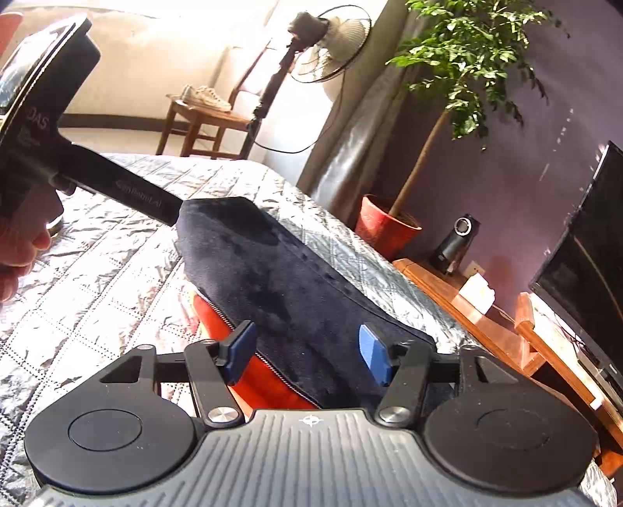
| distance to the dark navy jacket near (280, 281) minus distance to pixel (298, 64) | -62.8 centimeters. |
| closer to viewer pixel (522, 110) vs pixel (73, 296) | Pixel (73, 296). |
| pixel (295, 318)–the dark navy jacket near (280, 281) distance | 5.9 centimeters. |
